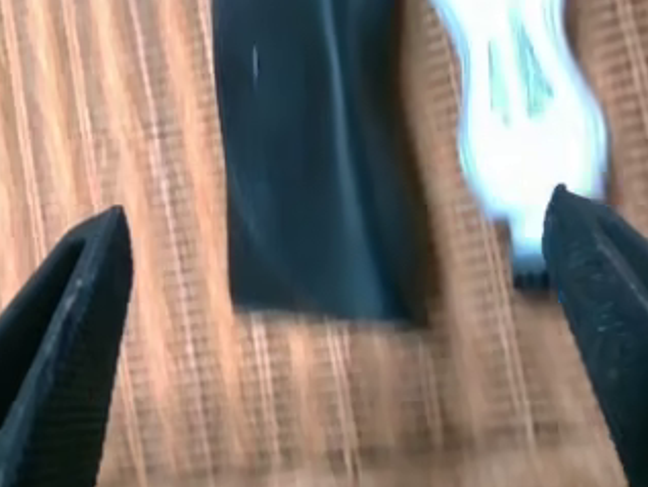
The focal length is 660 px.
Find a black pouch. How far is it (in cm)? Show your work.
Pixel: (326, 244)
Endpoints: (219, 107), (394, 94)
Apparent span = sqrt((394 - 219)^2 + (107 - 94)^2) = 175 px
Real span ≈ 6.5 cm
Depth = focal length * real span / apparent span = 660 * 6.5 / 175 = 24.5 cm
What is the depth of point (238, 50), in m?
0.244
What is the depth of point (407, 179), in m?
0.238
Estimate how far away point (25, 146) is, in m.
0.272
